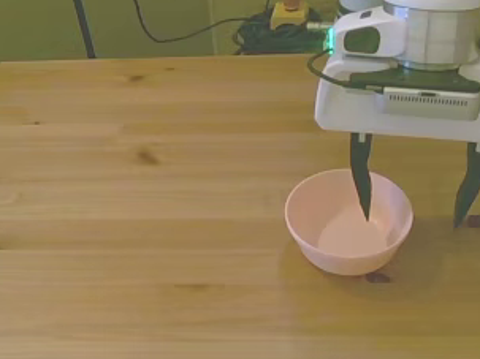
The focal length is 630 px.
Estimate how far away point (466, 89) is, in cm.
55.2
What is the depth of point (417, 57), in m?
0.524
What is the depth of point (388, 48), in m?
0.532
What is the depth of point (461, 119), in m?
0.560
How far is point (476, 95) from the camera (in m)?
0.553
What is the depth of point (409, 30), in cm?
51.9
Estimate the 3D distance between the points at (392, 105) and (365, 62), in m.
0.050
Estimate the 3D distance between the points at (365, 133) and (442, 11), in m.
0.139
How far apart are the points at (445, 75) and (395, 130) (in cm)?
7.2
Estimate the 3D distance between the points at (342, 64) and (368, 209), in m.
0.156
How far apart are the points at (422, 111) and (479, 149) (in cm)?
6.5
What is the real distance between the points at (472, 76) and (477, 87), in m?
0.012
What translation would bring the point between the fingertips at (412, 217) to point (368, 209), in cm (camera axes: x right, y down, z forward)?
-4.5, -0.9, -0.6
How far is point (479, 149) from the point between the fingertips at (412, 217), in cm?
10.1
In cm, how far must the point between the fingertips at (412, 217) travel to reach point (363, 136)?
10.3
